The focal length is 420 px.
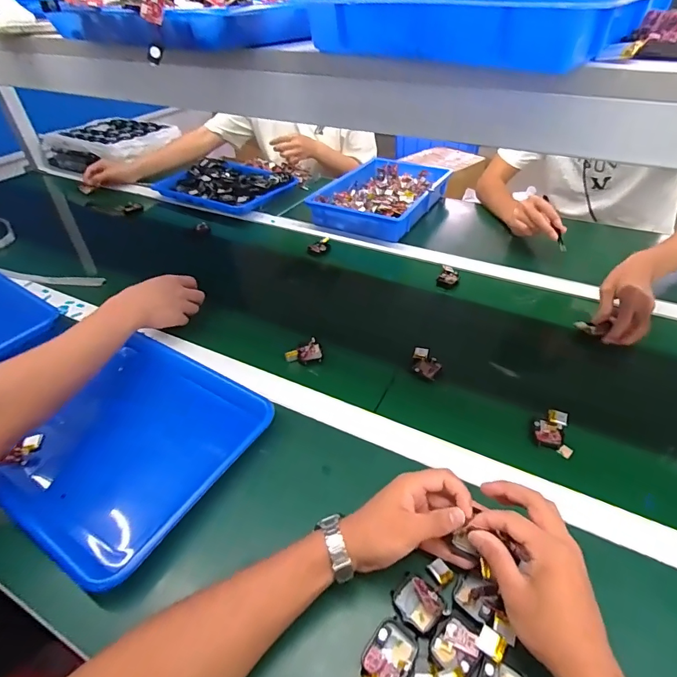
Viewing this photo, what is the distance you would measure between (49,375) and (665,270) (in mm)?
876

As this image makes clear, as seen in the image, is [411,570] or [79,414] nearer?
[411,570]

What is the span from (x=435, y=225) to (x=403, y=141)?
1.918 m

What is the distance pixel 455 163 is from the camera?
7.560 feet

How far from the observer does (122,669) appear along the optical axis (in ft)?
1.145

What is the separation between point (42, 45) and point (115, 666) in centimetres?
61.6

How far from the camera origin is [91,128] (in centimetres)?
128.8

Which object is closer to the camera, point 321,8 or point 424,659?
point 321,8

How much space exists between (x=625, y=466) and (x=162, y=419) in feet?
2.048

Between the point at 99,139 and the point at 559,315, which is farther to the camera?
the point at 99,139

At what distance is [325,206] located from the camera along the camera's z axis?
3.030 feet

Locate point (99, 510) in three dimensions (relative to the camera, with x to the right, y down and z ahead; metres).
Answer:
(-0.273, 0.193, 0.536)

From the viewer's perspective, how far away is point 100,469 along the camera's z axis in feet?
1.802

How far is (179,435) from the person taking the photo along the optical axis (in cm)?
65.1

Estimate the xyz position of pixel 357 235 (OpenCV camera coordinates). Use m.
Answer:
(0.046, -0.238, 0.926)

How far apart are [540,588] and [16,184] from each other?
1.627 m

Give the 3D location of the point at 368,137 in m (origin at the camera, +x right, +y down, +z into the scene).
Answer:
(0.094, -0.600, 1.191)

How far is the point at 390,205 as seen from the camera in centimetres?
93.3

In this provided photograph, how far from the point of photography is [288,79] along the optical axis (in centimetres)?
33.1

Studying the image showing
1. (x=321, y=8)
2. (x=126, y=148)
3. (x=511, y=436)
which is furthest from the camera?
(x=126, y=148)

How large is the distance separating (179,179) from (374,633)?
1.104 m

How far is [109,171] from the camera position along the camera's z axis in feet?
3.879

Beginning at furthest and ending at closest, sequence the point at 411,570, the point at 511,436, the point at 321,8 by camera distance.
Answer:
the point at 511,436
the point at 411,570
the point at 321,8
